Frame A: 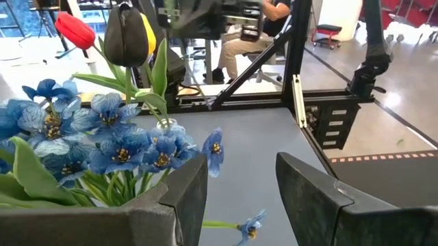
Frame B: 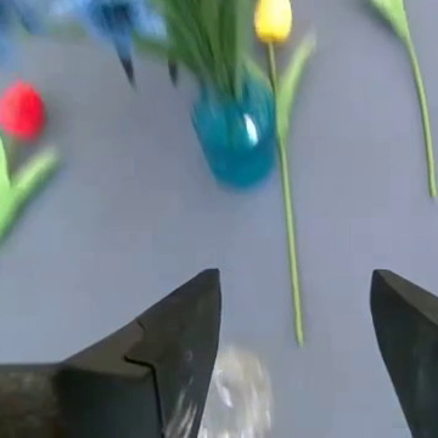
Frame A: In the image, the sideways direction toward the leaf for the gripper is left.
